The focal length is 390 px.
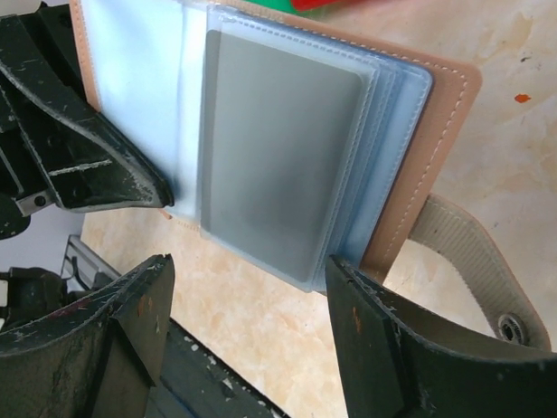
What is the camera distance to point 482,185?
22.3 centimetres

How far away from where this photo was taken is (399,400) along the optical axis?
76 millimetres

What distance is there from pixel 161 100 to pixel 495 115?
18.2 centimetres

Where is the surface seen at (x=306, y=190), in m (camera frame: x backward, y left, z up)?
(-0.139, -0.009, 0.007)

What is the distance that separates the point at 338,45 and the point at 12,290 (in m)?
0.47

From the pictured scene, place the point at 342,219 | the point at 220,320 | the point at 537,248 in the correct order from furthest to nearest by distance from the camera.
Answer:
the point at 220,320, the point at 537,248, the point at 342,219

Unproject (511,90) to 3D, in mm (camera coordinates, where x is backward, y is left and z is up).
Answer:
(-220, -127, 65)

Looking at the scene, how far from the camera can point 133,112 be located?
0.17m

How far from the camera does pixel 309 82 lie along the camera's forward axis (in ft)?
0.39

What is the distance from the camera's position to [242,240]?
0.17 m

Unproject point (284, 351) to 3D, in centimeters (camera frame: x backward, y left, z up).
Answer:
(-30.9, -0.4, -11.3)

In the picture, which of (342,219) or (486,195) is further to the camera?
(486,195)

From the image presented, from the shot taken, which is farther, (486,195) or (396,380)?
(486,195)

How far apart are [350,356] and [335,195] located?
0.169ft

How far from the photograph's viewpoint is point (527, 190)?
0.677 feet

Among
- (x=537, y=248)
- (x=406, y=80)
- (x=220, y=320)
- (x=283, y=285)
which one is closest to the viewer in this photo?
(x=406, y=80)

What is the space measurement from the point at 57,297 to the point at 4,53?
366 millimetres

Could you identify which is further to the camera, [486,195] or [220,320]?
[220,320]

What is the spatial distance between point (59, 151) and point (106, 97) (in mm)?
53

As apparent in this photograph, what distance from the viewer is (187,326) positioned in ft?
1.35

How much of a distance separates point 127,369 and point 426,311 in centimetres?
7.4

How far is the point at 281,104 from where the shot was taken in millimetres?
128

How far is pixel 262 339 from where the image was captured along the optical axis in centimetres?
32.9
